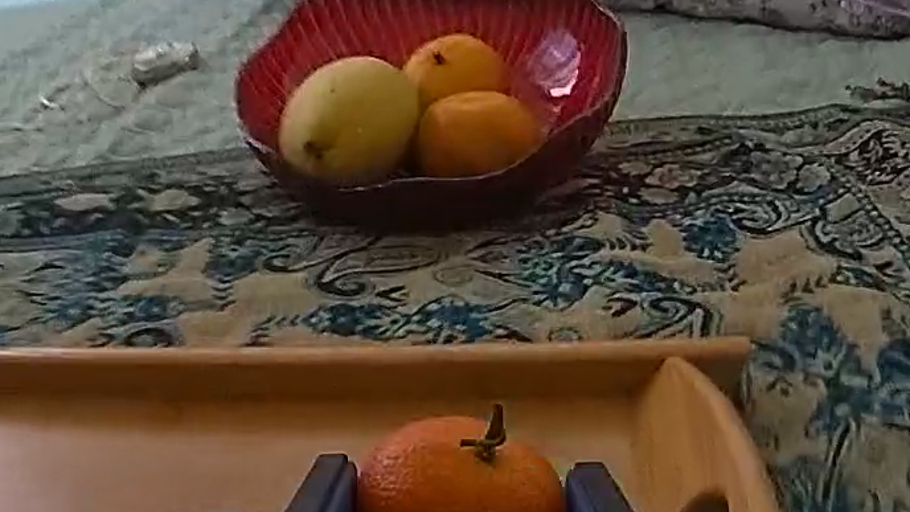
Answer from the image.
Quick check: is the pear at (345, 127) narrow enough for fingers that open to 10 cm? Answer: yes
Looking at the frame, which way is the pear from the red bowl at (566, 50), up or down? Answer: down
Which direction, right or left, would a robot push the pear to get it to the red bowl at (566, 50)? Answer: right
